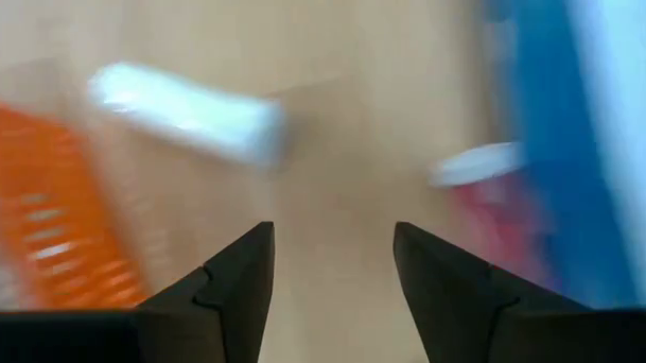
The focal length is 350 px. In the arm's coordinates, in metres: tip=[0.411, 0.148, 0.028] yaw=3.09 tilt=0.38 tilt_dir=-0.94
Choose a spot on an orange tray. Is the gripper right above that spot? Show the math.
Orange tray: at (41, 219)
Spot straight below the gripper: (353, 219)
Offset right in the picture ≈ -0.114 m
Offset up in the picture ≈ 0.001 m
Picture right, in the arm's axes = (cos(yaw), sin(yaw)) = (cos(3.09), sin(3.09)) = (-0.999, 0.052)
Picture up, in the arm's axes = (-sin(yaw), cos(yaw)) = (-0.052, -0.999)
Move = offset right × picture right + offset up × picture up = -0.114 × (-0.999, 0.052) + 0.001 × (-0.052, -0.999) = (0.114, -0.007) m
New position = tip + move = (0.411, 0.148) + (0.114, -0.007) = (0.525, 0.141) m
Length of the move = √(0.114² + (-0.007)²) = 0.114 m
Lined up (within 0.02 m)? 0.114 ≥ 0.02, so no
